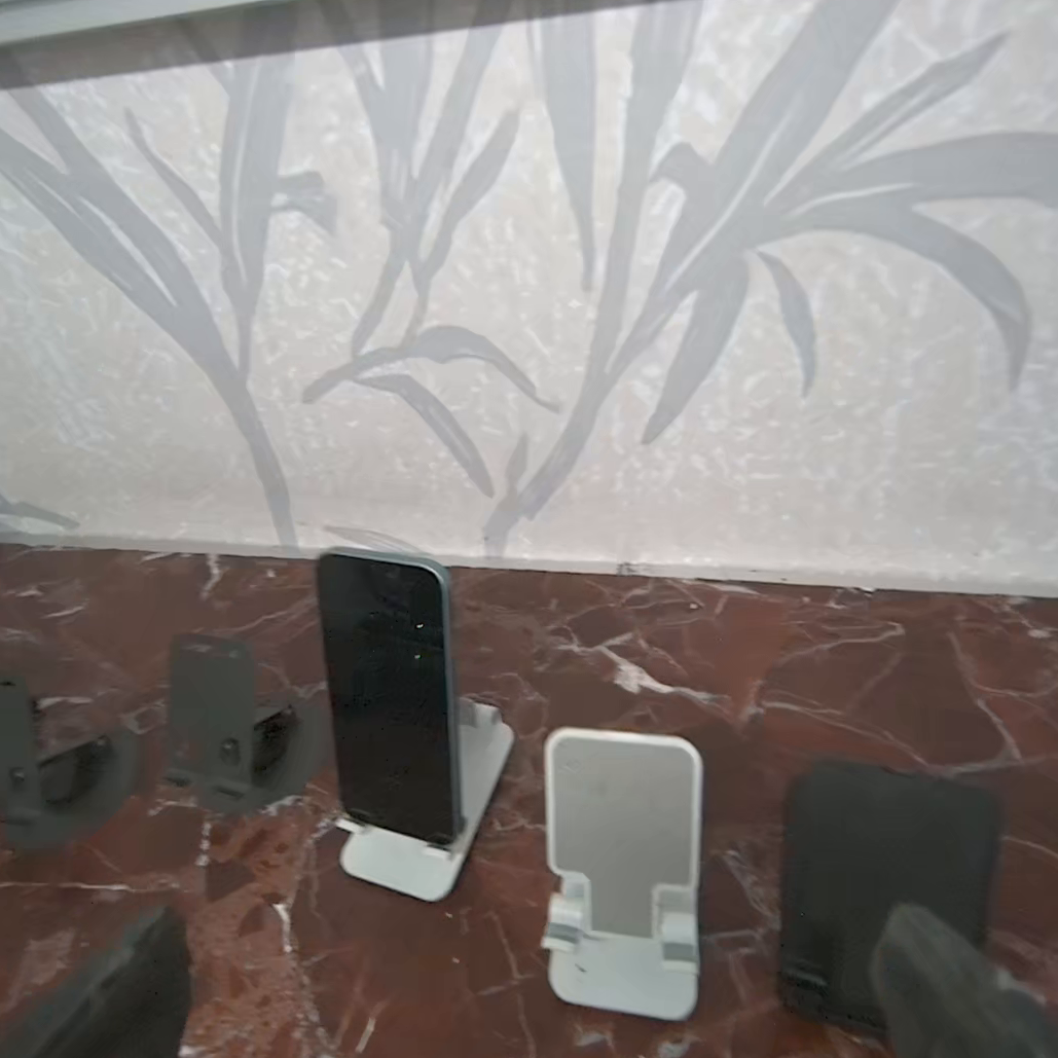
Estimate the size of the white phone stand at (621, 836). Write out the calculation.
Actual size ~ 12.4 cm
Edges: (618, 1011), (624, 732)
Size in the image = sqrt((624 - 618)**2 + (1011 - 732)**2) = 279 px
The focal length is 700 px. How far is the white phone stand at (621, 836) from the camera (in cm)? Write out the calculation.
Depth = focal length * actual size / size in the image = 700 * 12.4 / 279 = 31.1 cm
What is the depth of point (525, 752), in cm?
43.1
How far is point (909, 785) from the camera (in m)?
0.270
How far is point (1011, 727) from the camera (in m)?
0.406
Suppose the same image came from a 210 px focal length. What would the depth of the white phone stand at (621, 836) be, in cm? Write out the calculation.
Depth = focal length * actual size / size in the image = 210 * 12.4 / 279 = 9.3 cm
